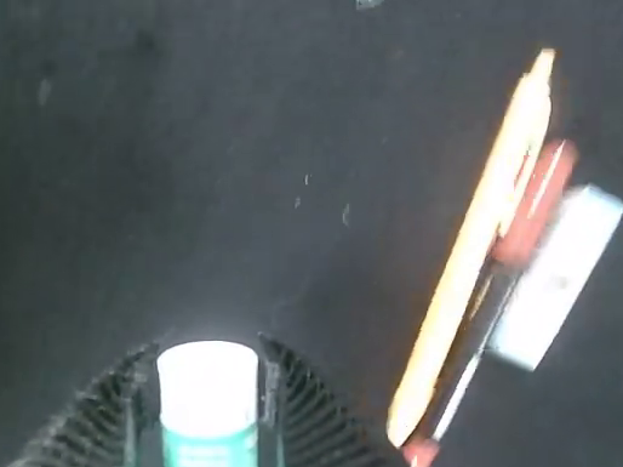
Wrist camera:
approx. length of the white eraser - 6.7 centimetres.
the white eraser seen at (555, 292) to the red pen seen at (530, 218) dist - 2.8 centimetres.
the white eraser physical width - 2.1 centimetres.
